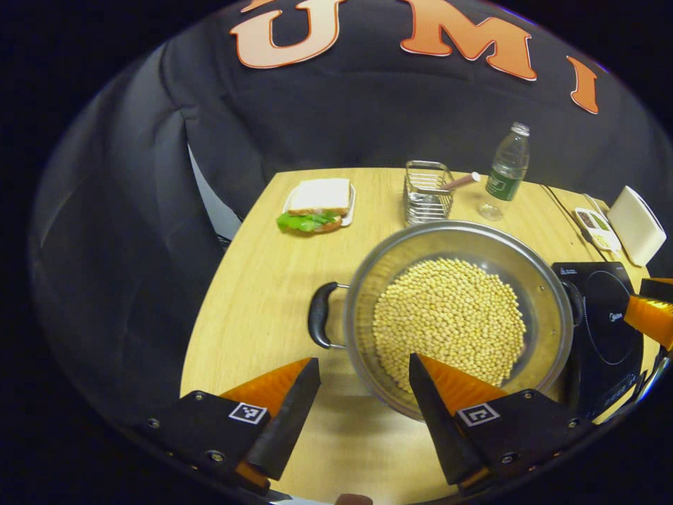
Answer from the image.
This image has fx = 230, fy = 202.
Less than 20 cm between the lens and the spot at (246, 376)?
no
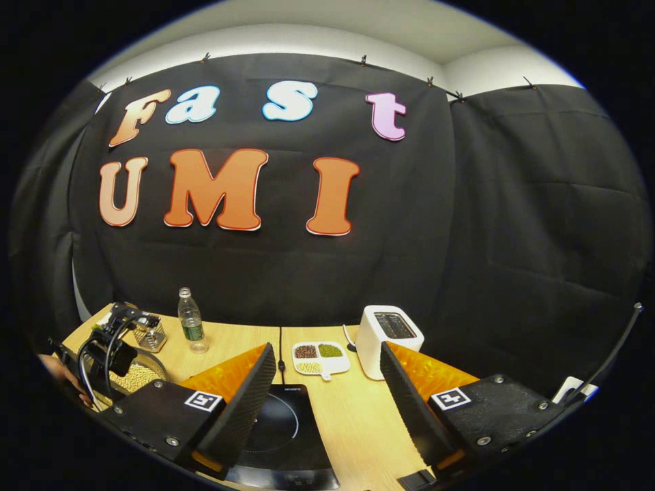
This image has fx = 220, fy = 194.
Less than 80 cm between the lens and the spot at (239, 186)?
yes
